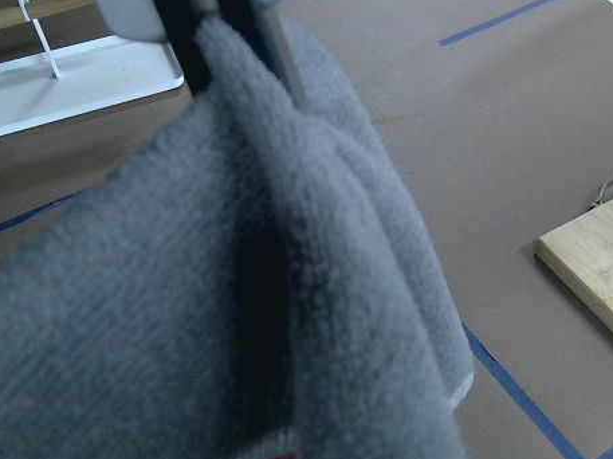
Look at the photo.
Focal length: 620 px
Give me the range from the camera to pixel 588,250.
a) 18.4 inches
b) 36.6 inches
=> a)
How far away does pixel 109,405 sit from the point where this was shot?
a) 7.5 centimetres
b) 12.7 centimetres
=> b)
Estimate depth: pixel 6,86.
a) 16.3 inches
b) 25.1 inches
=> b)
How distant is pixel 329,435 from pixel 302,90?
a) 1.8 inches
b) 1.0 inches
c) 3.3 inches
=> c)
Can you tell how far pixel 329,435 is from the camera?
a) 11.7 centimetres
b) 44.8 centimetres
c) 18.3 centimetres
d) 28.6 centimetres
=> a)
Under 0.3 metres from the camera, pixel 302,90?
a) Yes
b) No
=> a)
